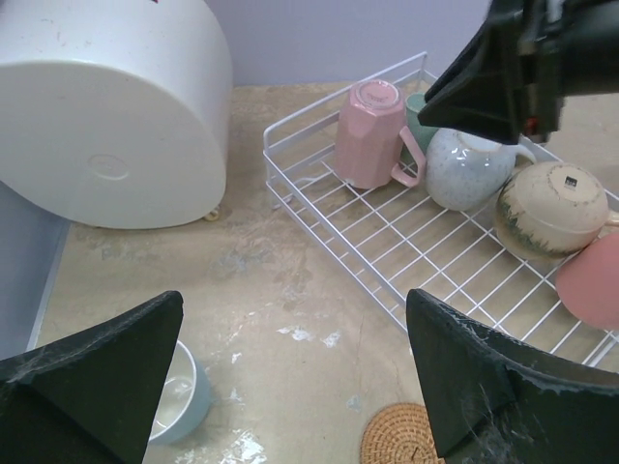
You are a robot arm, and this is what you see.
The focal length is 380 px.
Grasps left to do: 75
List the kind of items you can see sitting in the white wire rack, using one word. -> Mugs
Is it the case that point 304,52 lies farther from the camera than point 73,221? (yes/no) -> yes
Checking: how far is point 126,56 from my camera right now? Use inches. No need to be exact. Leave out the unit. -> 11
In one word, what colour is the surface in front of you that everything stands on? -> Beige
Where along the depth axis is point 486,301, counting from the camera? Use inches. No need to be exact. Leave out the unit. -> 18
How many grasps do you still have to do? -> I have 75 grasps left to do.
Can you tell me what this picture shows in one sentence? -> A white wire rack holding several mugs stands on a worn beige surface, with a large white rounded object, a light blue cup and a round woven mat nearby and black gripper parts at the edges.
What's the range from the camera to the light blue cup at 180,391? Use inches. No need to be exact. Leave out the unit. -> 15
